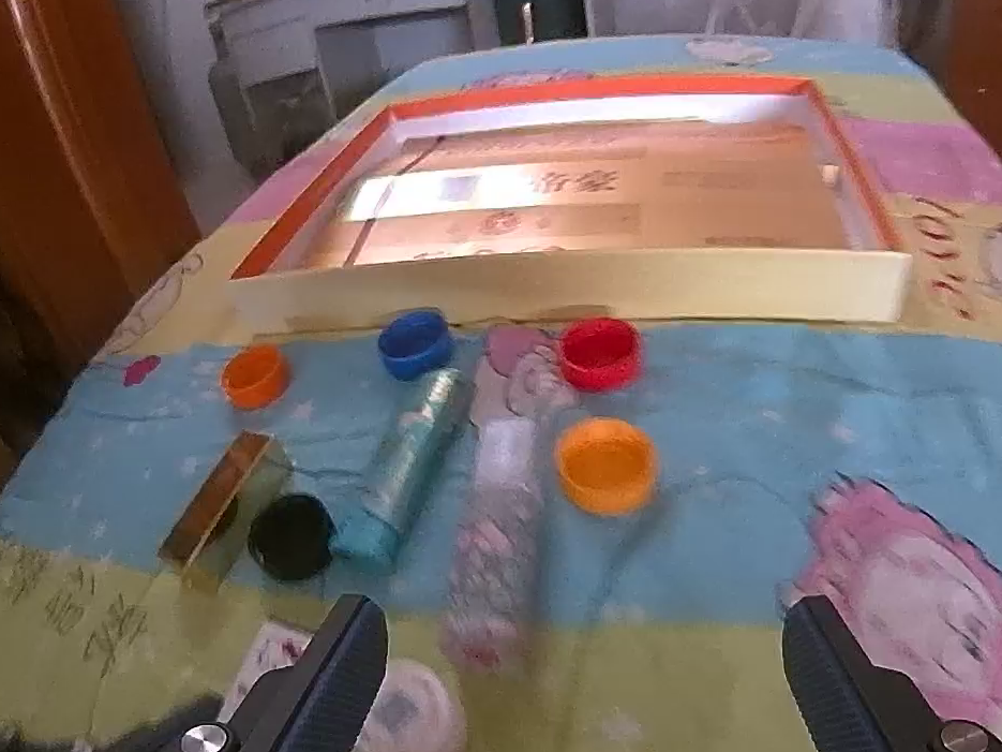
[request] Is the orange cap located at [604, 461] small enough across to fit a 2 inches opening?
[reply] Yes
[request] Can I get the width of the red cap located at [599, 350] (inches)?
[reply] 1.2 inches
[request] Seen from the camera, which is farther off, the red cap located at [599, 350] or the orange cap located at [604, 461]?
[reply] The red cap
